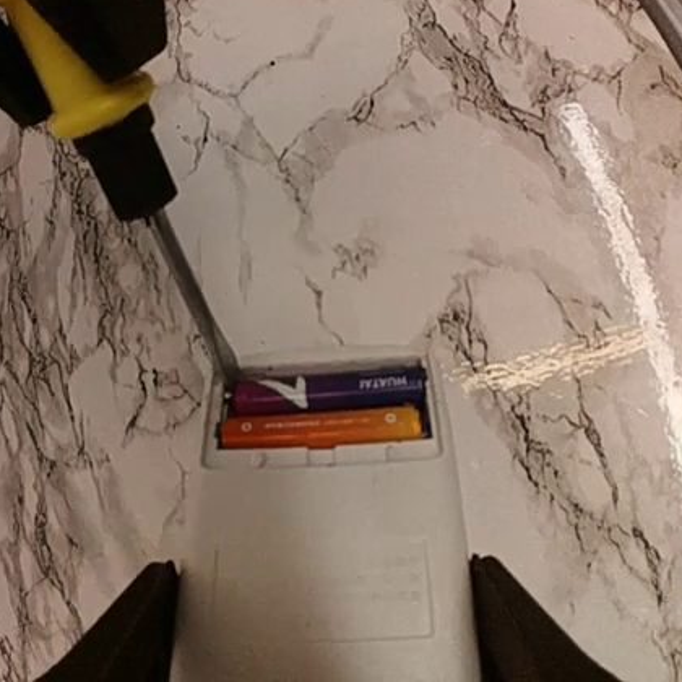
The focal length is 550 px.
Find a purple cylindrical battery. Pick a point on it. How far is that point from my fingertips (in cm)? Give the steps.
Where the fingertips would meet: at (321, 589), depth ≈ 9.3 cm
Purple cylindrical battery: at (372, 388), depth ≈ 11.9 cm
Ahead = object depth - fingertip depth = 11.9 - 9.3 = 2.6 cm
Right of the fingertips ≈ 1.1 cm
Down from the fingertips ≈ -3.5 cm
Distance = sqrt(ahead^2 + right^2 + down^2) = sqrt(2.6^2 + 1.1^2 + (-3.5)^2) = 4.5 cm
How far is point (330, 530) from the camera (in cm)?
9.2
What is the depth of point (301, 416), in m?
0.12
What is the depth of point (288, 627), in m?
0.08
